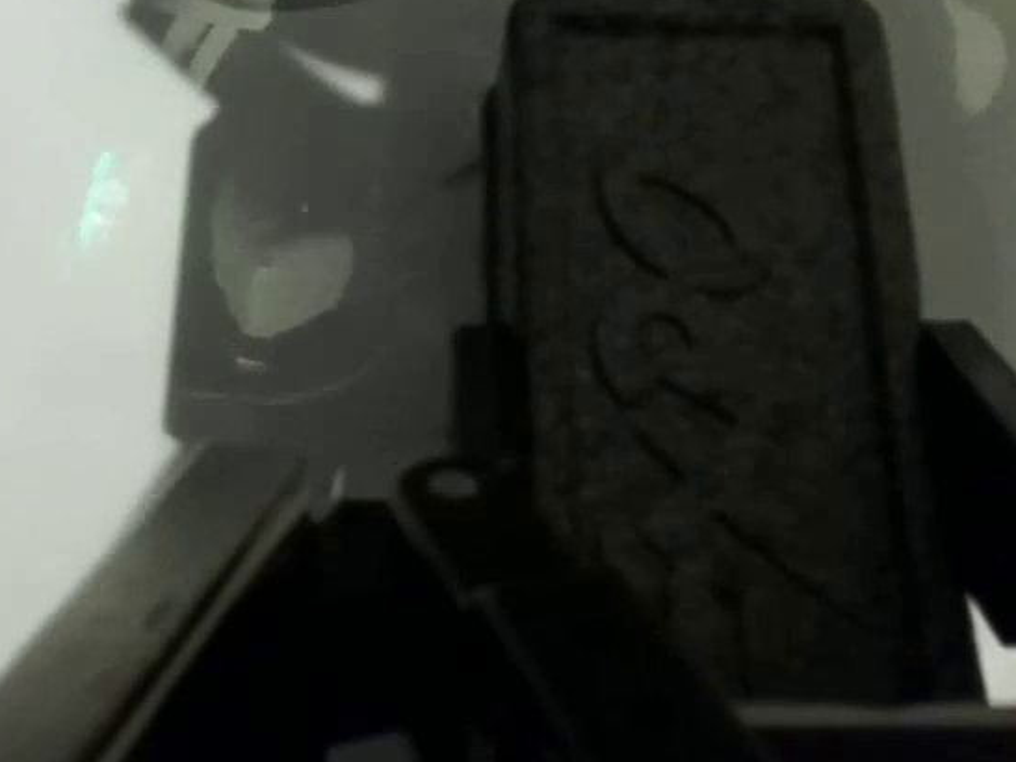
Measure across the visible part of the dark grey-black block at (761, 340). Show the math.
Real span ≈ 4.8 cm
Opposite edges: (514, 377), (919, 318)
Span in pixels = sqrt((919 - 514)^2 + (377 - 318)^2) = 409 px
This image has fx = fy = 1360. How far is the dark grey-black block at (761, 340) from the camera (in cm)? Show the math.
Distance = focal length * real span / span in pixels = 1360 * 4.8 / 409 = 16.0 cm
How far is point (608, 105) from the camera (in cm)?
16.9
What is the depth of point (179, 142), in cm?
19.8
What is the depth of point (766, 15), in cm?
17.7
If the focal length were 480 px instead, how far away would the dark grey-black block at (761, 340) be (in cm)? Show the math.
Distance = focal length * real span / span in pixels = 480 * 4.8 / 409 = 5.6 cm
